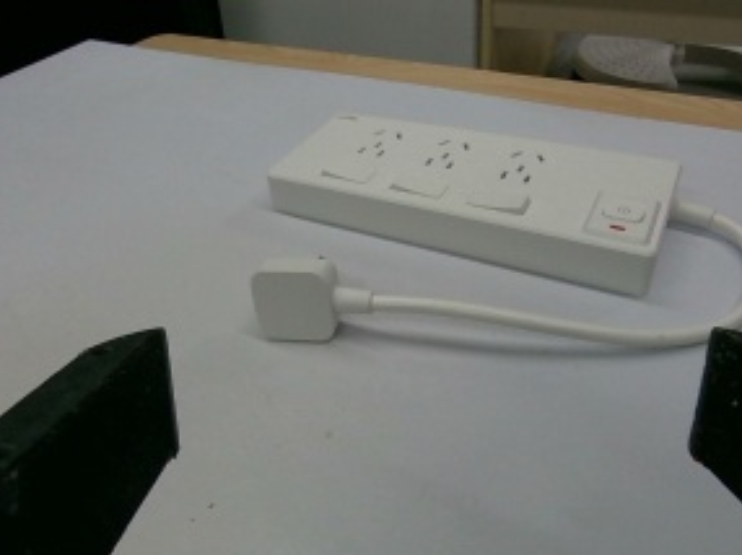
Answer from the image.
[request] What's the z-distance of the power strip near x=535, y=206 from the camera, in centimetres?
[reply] Approximately 27.7 centimetres.
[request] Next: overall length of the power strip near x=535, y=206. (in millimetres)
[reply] I'd put the power strip near x=535, y=206 at 208 millimetres.
